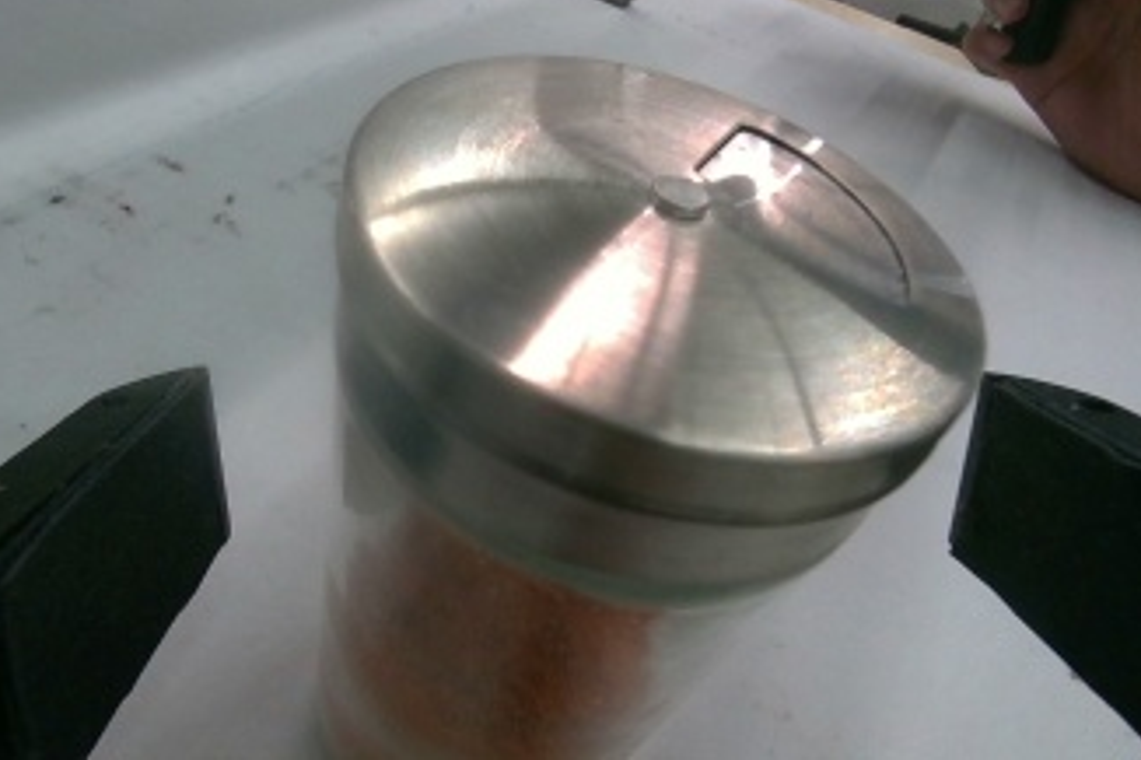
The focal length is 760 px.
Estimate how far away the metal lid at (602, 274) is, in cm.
4.9
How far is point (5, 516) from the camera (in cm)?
5.9
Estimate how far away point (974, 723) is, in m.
0.144
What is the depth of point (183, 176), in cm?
21.2
